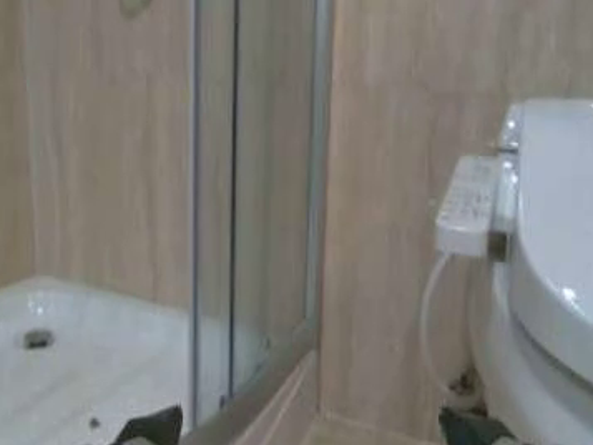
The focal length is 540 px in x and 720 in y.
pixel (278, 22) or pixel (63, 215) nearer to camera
pixel (278, 22)
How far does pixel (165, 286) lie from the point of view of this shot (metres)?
1.38
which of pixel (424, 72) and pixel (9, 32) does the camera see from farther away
pixel (9, 32)
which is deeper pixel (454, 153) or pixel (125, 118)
pixel (125, 118)
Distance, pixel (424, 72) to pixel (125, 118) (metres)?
0.73
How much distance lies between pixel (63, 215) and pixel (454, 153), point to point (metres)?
1.02
